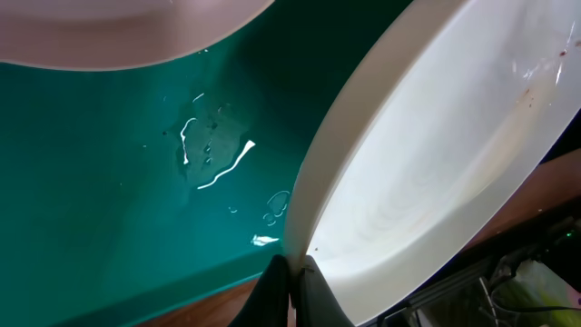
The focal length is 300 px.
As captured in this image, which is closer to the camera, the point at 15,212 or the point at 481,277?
the point at 15,212

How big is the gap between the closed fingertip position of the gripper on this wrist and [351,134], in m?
0.053

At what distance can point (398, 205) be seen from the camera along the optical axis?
0.134 m

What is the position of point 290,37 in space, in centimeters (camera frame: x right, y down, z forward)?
(-0.1, -6.2, 14.3)

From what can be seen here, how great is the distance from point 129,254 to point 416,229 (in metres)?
0.175

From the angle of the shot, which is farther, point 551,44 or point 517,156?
point 517,156

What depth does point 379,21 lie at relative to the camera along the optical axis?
0.153 meters

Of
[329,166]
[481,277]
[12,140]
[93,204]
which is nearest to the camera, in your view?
[329,166]

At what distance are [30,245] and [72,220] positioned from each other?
27 millimetres

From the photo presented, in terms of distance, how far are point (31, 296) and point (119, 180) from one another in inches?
4.01

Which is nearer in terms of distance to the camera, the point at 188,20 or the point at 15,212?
the point at 188,20

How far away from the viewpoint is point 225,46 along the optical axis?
135mm

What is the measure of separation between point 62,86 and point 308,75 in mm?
112

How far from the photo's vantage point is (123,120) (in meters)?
0.138

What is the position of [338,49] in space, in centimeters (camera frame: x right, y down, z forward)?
(2.4, -6.1, 15.5)

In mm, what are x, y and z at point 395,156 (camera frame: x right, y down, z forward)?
(38, -3, 108)

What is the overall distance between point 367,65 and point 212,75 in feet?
0.315

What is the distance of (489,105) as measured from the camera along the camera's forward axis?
0.422 feet

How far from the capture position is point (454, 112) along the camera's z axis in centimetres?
11.5

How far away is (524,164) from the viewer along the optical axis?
0.162m

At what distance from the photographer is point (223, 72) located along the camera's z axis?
142 millimetres

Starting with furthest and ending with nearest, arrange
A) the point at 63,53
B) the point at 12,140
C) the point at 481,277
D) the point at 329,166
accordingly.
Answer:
1. the point at 481,277
2. the point at 12,140
3. the point at 63,53
4. the point at 329,166

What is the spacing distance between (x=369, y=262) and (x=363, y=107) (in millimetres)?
106

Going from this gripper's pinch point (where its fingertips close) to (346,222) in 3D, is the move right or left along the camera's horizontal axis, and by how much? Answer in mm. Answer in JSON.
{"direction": "right", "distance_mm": 21}

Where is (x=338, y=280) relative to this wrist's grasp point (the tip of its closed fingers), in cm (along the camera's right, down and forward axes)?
(2.2, 1.9, 4.0)

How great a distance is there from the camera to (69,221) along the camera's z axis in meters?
0.159

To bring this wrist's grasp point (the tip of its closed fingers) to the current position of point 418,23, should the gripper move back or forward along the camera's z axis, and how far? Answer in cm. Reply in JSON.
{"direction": "back", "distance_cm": 3.5}
